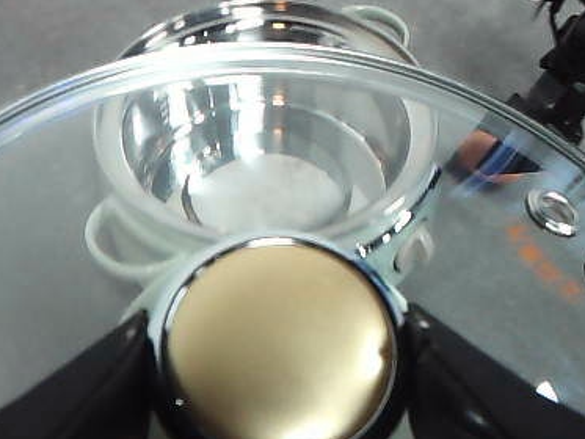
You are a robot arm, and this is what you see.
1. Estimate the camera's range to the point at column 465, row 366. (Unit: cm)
Close to 10.5 centimeters.
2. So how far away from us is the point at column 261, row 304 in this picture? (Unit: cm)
The depth is 11.6 centimeters.
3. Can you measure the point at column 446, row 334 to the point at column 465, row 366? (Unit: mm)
Close to 13 millimeters.
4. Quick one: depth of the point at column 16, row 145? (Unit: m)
About 0.195 meters from the camera.
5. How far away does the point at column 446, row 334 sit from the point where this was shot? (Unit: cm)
Its depth is about 11.7 centimeters.
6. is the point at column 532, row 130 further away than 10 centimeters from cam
yes
